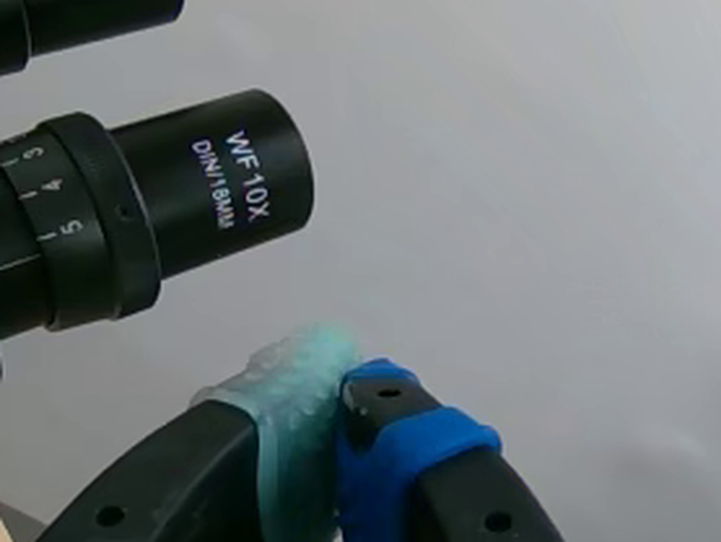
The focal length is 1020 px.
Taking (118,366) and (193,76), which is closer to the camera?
(193,76)

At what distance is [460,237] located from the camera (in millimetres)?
1190

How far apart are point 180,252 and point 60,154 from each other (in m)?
0.03

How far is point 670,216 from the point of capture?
115.6cm

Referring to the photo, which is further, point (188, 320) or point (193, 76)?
point (188, 320)

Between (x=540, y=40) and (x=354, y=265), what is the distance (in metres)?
0.34

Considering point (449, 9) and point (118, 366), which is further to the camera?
point (118, 366)

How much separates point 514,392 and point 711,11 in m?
0.52

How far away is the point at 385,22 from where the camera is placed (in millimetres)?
1065

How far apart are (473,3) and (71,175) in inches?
36.28

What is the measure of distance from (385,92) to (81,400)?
23.04 inches

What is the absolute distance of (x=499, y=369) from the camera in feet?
4.22

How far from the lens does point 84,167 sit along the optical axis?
17.9cm

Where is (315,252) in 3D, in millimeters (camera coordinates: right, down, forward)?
(-52, -19, 1212)

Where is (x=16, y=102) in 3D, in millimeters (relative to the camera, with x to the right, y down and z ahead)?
(-364, -177, 1129)

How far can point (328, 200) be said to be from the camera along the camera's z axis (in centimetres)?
117.5

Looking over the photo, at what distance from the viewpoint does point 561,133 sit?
111.4 cm

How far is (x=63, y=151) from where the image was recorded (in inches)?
7.05

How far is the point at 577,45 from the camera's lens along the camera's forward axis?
1063 mm

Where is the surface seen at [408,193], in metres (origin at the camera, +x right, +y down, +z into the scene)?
(0.055, -0.086, 1.163)

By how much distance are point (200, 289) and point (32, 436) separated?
35.2cm
